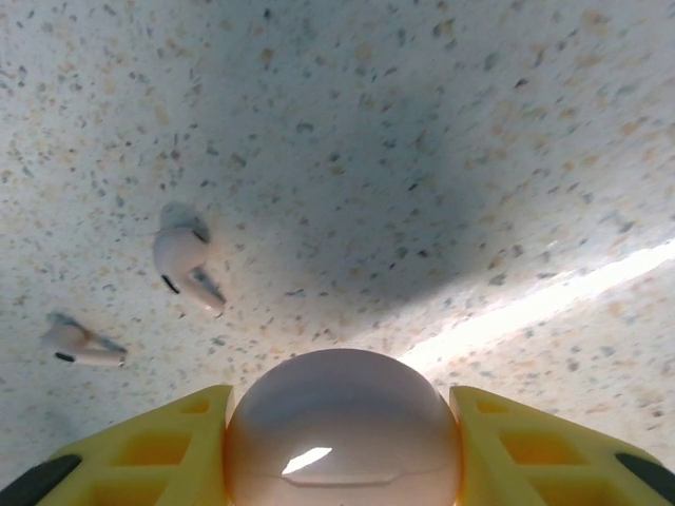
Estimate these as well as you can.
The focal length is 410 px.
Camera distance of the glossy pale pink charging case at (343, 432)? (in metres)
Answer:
0.071 m
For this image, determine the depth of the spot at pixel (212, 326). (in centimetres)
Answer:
14.7 cm
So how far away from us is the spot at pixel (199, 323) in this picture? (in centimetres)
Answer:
14.7 cm
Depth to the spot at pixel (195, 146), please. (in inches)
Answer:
4.6 in
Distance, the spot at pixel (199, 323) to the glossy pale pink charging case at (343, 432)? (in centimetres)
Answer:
9.1 cm
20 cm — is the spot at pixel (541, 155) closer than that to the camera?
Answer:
Yes
